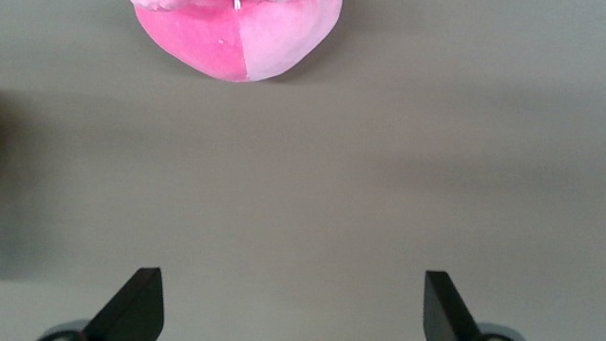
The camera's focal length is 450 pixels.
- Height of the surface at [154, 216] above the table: 0.0 inches
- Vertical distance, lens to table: 19.4 inches
